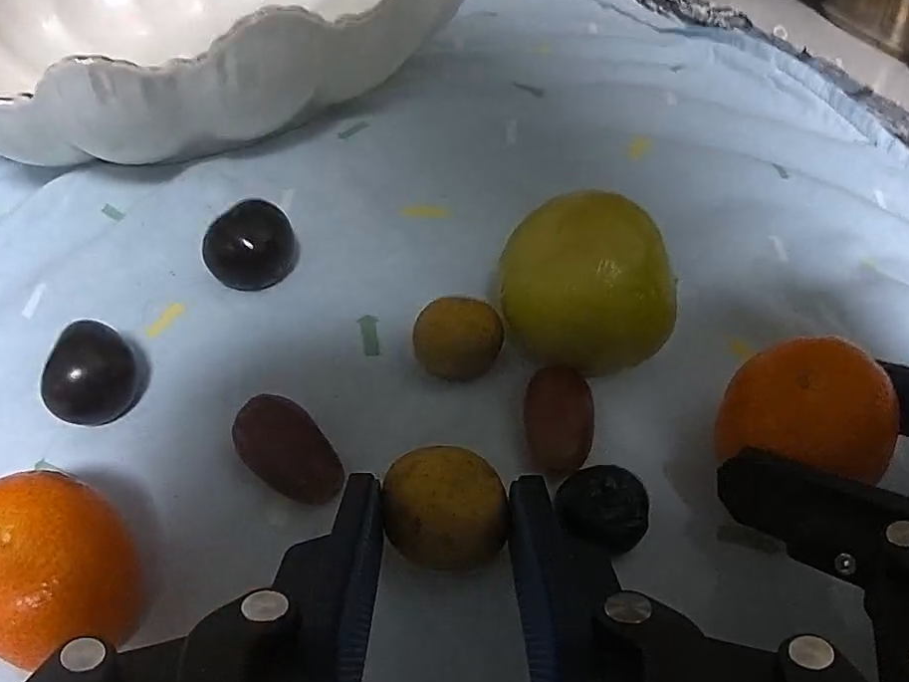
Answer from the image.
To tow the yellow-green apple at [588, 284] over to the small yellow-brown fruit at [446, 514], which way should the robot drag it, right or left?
left
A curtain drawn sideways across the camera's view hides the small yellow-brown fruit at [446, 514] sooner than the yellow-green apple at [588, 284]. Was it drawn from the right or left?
left
